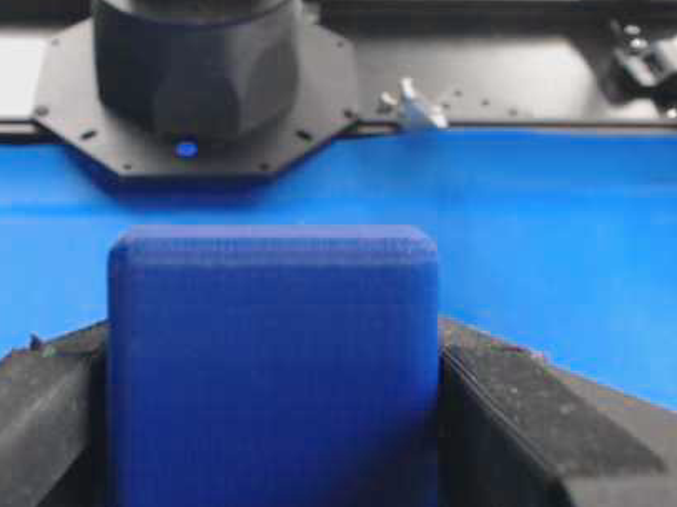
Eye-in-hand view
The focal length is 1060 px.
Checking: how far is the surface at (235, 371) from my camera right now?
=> 13 centimeters.
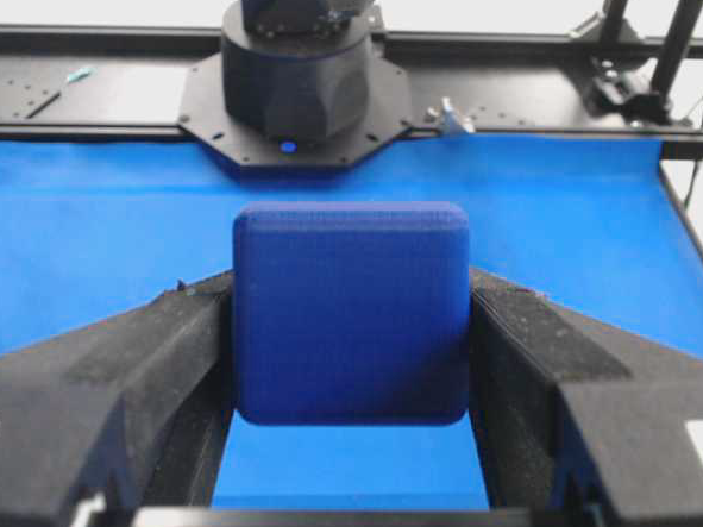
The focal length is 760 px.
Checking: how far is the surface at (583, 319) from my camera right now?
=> 12 centimeters.
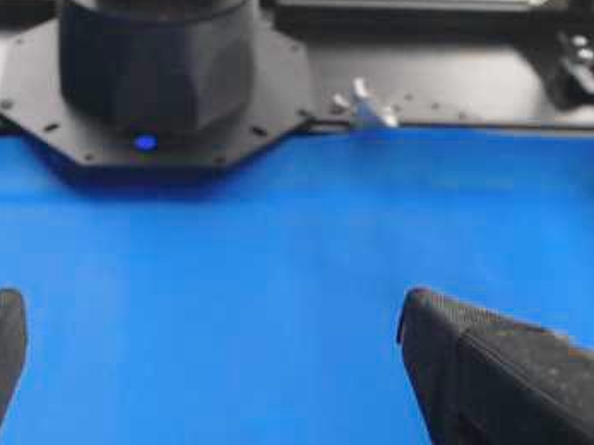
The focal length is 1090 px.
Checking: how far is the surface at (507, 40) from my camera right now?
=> 83 centimeters.
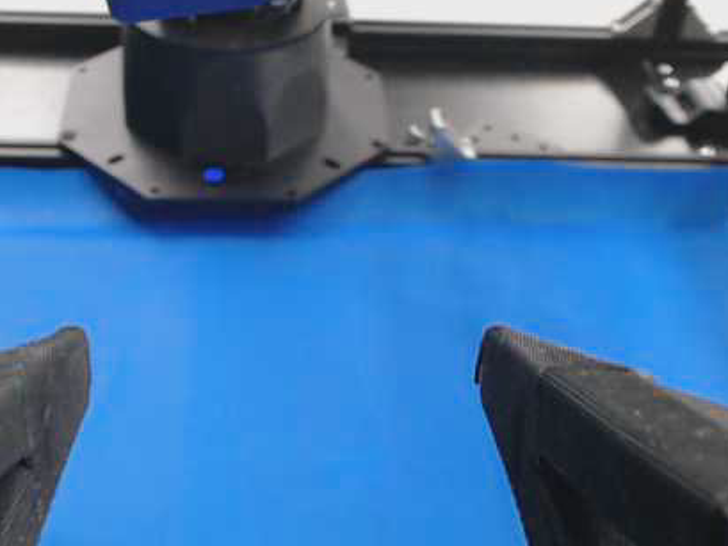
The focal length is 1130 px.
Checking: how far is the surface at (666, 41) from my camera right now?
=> 84 centimeters.
